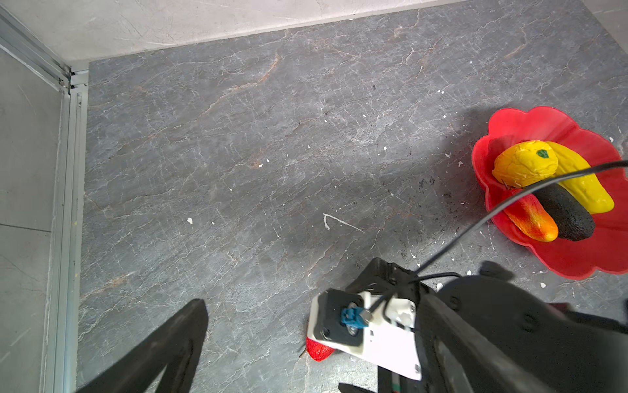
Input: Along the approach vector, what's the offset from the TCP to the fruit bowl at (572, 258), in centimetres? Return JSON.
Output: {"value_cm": 17.4}
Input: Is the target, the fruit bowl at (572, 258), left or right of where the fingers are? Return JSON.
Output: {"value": "right"}
